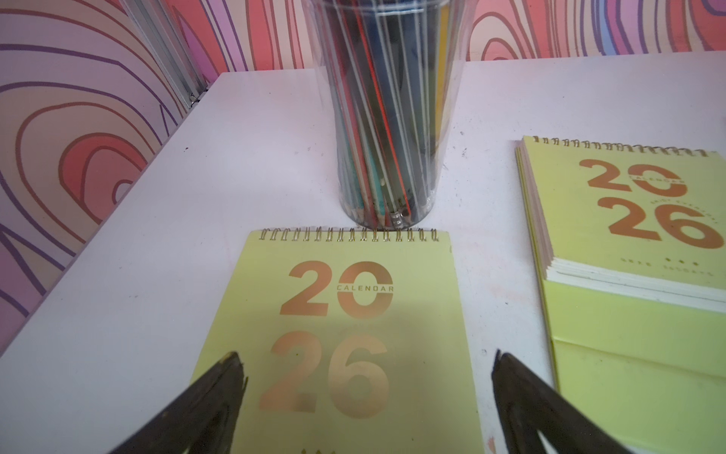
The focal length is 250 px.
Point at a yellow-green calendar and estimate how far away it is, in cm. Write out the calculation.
Position in the image: (342, 314)
Endpoints: (205, 341), (466, 341)
Size in pixels = 466 - 205 = 261 px
Real size ≈ 14.7 cm
Depth = focal length * real size / size in pixels = 250 * 14.7 / 261 = 14.1 cm
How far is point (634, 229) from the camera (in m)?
0.170
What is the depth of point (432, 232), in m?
0.182
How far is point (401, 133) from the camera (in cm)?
13.9
